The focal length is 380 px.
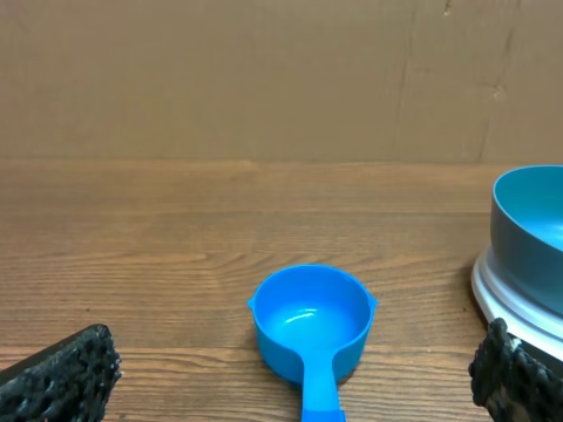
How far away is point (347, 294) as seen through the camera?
300 millimetres

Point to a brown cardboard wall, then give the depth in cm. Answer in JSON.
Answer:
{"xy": [277, 76], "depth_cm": 56.0}

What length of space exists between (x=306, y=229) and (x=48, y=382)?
37.7cm

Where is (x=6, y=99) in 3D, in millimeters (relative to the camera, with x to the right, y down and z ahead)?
(-413, -168, 593)

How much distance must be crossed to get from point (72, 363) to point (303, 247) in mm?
337

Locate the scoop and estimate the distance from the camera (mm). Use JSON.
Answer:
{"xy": [311, 331], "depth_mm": 306}

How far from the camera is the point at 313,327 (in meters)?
0.31

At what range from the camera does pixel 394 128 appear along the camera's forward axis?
0.59m

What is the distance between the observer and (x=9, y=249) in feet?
1.36

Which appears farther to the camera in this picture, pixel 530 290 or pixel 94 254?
pixel 94 254

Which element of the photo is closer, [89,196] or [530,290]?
[530,290]

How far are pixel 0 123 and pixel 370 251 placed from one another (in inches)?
23.54

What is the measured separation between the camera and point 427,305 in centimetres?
33.4

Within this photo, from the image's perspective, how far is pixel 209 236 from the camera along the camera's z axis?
43.3 centimetres

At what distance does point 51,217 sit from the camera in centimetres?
47.3

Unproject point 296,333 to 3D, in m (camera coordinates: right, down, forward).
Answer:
(0.012, 0.098, 0.304)

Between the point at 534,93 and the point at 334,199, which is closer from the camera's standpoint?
the point at 334,199

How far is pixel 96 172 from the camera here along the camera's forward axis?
58.0 cm

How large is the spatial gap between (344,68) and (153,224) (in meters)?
0.34
